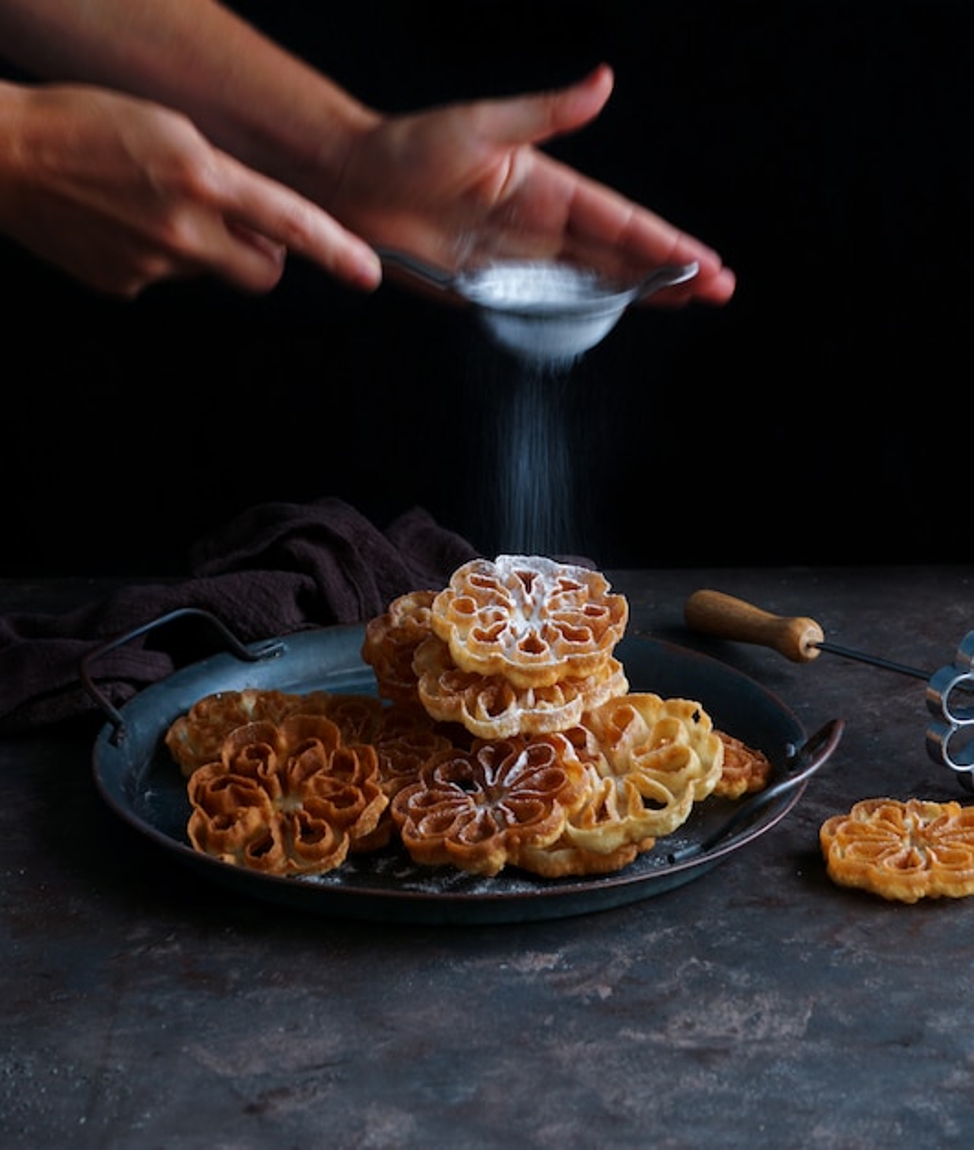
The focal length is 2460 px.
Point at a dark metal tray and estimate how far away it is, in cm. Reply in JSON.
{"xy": [392, 869], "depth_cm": 98.9}
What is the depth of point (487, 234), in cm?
122.4
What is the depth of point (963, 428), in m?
1.506
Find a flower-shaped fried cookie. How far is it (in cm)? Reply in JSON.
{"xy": [506, 697], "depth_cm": 100.5}
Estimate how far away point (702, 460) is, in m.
1.506
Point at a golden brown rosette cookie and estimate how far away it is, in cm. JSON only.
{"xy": [489, 801], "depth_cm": 99.2}
